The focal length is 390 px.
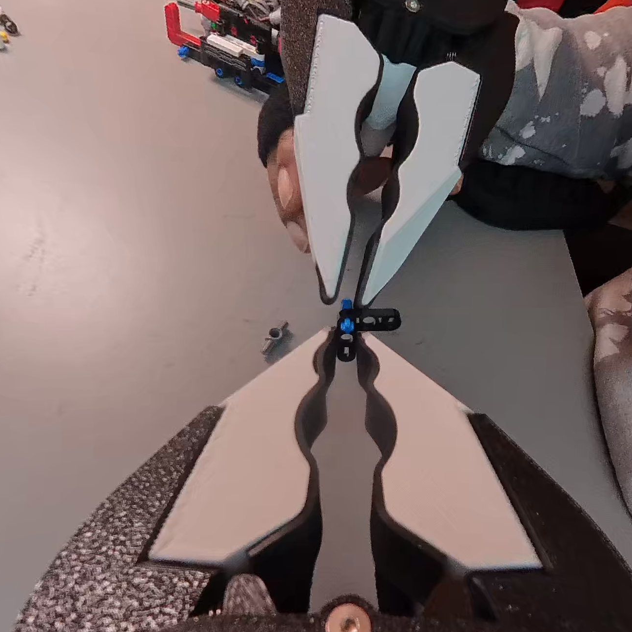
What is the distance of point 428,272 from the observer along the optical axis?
0.874ft

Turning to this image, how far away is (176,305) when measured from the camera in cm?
21.6

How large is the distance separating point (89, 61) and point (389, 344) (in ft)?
0.96

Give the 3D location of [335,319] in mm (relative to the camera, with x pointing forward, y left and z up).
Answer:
(230, -13, -5)

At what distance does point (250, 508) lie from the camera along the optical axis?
0.07m

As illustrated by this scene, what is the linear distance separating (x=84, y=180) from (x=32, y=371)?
0.411 feet

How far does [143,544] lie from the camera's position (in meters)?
0.06

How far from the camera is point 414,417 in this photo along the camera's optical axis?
0.09 metres

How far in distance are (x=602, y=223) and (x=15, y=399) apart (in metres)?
0.42

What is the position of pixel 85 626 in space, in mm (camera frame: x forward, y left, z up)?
(52, 32, -44)

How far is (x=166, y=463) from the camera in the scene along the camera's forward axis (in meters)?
0.08

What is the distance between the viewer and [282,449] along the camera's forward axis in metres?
0.08

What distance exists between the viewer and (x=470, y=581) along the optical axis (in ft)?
0.18

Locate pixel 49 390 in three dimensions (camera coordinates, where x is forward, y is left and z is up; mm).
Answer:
(179, 115, -35)

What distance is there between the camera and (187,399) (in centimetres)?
18.7
